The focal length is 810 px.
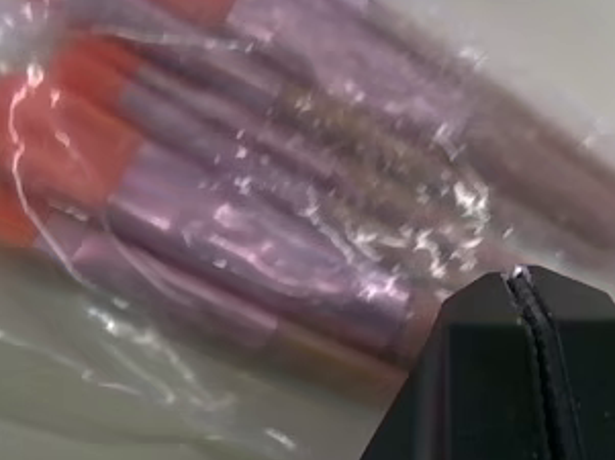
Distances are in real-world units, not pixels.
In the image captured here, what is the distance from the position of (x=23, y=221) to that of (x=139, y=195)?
1.3 centimetres

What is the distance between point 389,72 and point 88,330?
0.196 feet

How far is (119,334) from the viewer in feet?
0.329

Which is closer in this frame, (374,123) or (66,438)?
(66,438)

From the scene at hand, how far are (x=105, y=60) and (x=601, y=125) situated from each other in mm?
99

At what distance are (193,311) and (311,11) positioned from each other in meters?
0.054

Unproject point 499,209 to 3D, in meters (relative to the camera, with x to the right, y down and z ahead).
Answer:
(0.030, -0.003, 0.124)

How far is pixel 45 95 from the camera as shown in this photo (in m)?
0.100

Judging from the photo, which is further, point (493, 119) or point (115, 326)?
point (493, 119)

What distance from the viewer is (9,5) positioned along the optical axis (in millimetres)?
103

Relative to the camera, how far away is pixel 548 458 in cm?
6.1

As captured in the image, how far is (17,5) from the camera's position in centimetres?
10.3

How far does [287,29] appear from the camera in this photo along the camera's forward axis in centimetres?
12.3

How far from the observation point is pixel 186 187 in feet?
0.339

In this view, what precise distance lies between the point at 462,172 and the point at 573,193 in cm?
2.1

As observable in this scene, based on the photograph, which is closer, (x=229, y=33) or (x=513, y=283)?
(x=513, y=283)

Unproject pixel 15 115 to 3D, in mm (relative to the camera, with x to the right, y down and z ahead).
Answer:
(-33, -13, 98)

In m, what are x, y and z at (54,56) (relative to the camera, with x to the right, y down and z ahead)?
(-0.030, -0.021, 0.103)

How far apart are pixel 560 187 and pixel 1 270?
0.083 m

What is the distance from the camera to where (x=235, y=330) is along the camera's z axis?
100mm

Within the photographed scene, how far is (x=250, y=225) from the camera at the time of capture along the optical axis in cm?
10.4
